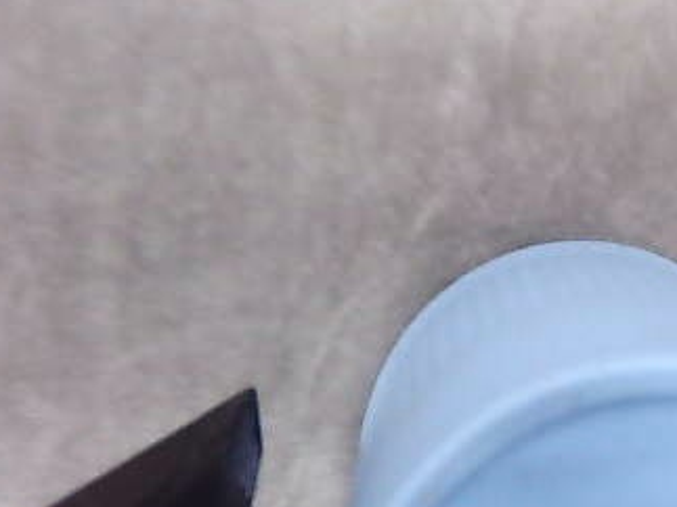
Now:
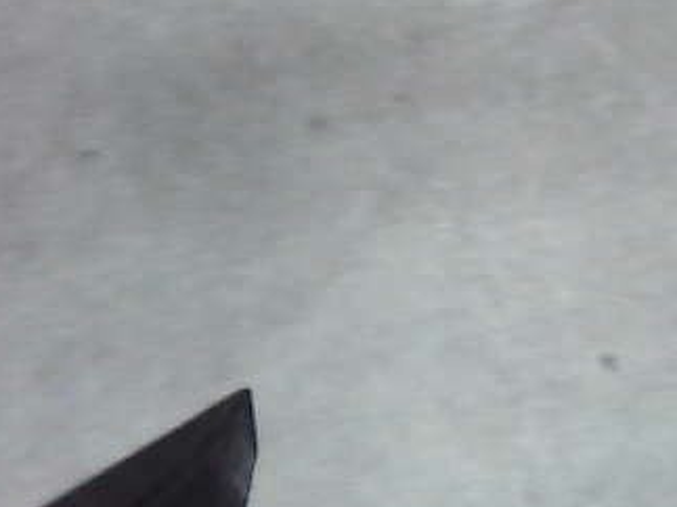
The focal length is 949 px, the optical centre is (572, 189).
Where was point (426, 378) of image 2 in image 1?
out of view
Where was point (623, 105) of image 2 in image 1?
out of view
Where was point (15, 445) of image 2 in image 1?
out of view
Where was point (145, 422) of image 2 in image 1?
out of view
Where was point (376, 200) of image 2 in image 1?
out of view
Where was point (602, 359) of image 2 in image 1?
out of view
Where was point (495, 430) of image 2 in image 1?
out of view
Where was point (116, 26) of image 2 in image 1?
out of view
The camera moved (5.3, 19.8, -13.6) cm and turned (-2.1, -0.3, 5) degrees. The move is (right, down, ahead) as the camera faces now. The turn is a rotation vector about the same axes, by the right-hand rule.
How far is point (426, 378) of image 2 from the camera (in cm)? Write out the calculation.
Match in image 1: out of view, so can't triangulate
Estimated depth ≈ 30.8 cm
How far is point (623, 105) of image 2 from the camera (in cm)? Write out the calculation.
Match in image 1: out of view, so can't triangulate
Estimated depth ≈ 31.8 cm
